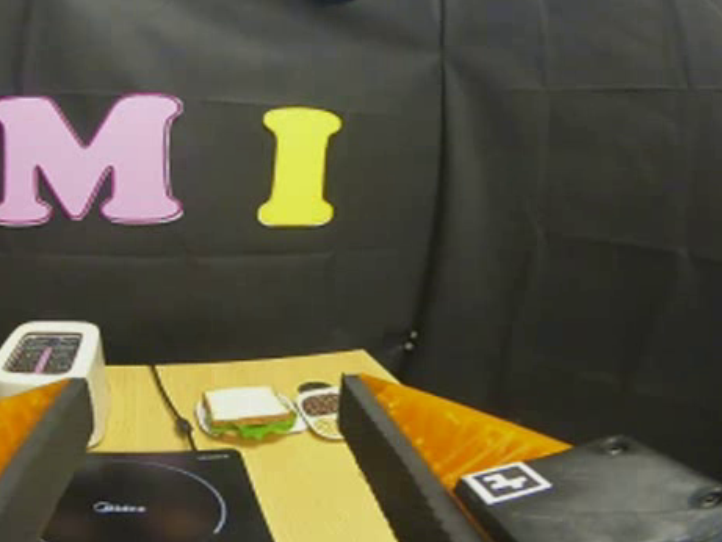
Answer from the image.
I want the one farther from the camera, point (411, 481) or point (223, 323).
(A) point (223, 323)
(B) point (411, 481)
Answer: (A)
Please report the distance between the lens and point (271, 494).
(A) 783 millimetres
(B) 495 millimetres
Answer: (B)
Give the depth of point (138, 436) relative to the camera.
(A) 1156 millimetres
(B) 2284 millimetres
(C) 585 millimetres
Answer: (C)
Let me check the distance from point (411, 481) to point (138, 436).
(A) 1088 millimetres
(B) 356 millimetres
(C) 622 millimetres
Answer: (C)
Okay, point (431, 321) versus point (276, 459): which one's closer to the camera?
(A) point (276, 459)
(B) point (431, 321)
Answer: (A)
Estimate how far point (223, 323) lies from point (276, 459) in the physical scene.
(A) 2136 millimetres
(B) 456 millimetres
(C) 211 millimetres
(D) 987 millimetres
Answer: (B)
